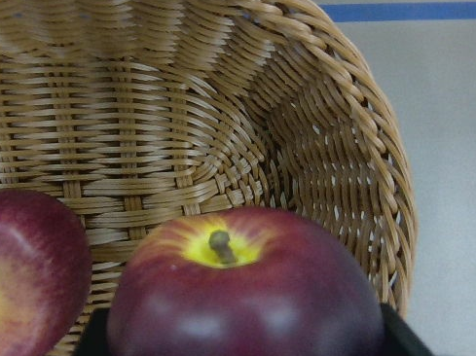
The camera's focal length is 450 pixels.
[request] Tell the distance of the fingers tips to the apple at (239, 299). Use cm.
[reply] The fingertips are 5.0 cm from the apple at (239, 299).
